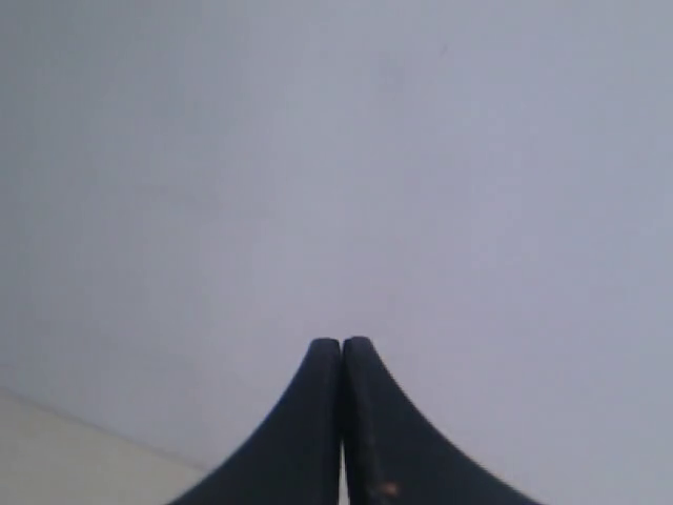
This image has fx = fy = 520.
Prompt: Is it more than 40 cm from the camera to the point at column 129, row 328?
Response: Yep

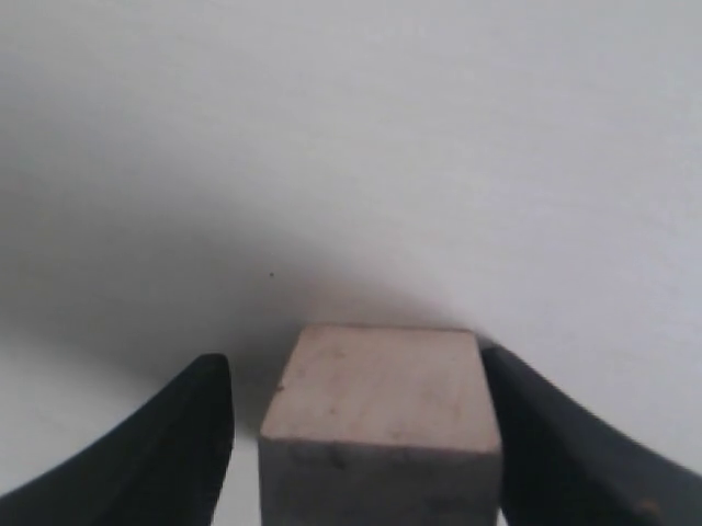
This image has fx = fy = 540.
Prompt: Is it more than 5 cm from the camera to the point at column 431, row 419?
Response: Yep

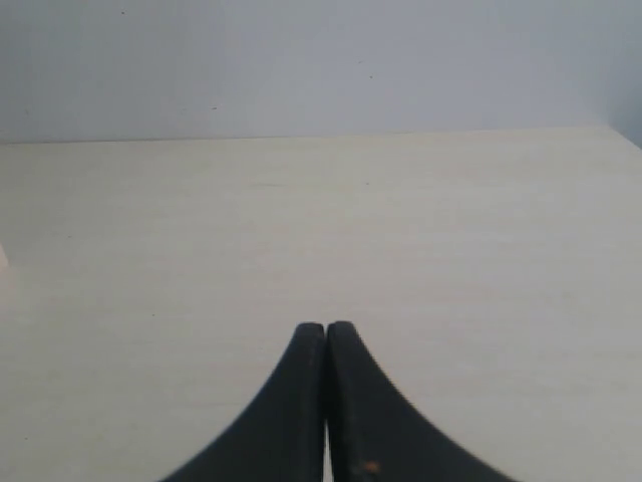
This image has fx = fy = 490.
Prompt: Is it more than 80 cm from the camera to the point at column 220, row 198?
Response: Nope

